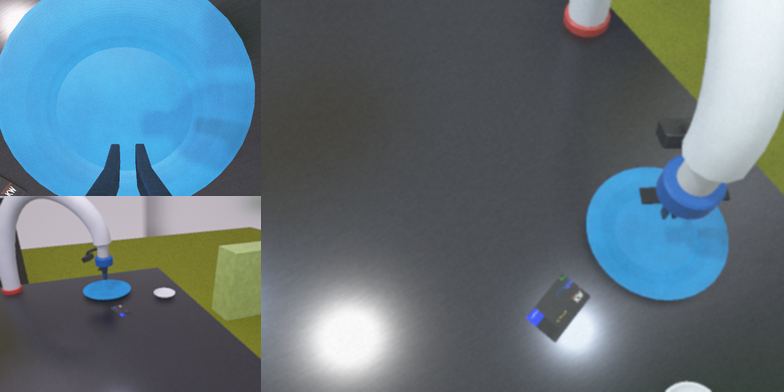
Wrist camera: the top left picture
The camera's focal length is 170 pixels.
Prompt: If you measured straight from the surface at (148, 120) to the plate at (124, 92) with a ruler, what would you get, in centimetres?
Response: ~3.5 centimetres

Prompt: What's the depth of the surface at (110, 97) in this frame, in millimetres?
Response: Estimated at 152 millimetres.

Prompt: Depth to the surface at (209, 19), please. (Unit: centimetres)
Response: It's 12.3 centimetres away.

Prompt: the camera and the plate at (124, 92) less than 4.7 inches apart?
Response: no

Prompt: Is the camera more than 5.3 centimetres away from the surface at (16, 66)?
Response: yes

